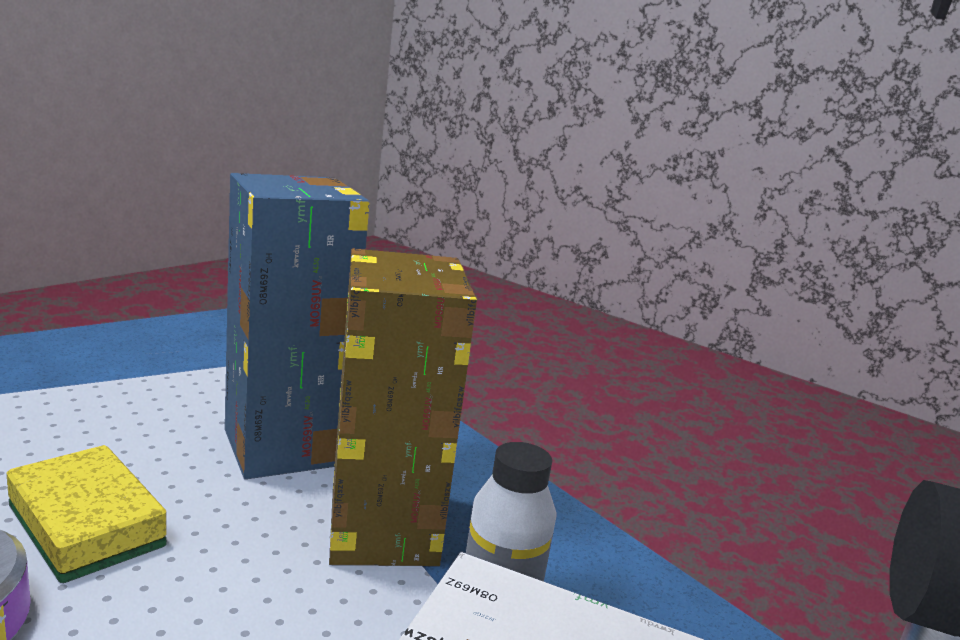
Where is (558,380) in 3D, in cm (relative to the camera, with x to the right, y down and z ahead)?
(30.4, 23.5, 293.9)

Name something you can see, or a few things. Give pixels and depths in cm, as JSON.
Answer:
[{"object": "sponge", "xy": [85, 512], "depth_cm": 42.7}]

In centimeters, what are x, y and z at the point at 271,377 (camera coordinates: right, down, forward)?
(-13.8, 3.8, 50.4)

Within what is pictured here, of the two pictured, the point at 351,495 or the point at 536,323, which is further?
the point at 536,323

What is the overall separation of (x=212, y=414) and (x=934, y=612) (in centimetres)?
50.2

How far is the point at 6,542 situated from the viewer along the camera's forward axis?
0.382 meters

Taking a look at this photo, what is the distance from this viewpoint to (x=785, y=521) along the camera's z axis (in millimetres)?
2195

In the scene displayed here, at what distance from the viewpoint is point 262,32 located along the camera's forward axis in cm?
360.8

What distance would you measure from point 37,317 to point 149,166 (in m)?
0.866

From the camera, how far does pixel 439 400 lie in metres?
0.423

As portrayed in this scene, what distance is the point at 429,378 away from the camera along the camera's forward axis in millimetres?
417

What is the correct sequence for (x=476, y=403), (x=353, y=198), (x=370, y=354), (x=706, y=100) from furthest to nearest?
(x=706, y=100) > (x=476, y=403) > (x=353, y=198) > (x=370, y=354)

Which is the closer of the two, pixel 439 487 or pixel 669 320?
pixel 439 487

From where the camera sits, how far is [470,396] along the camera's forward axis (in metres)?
2.700

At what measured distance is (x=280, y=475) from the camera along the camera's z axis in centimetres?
53.4

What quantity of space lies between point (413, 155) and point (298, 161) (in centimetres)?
68.0

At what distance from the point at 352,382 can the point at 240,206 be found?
6.23 inches

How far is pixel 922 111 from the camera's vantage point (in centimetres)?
285.2
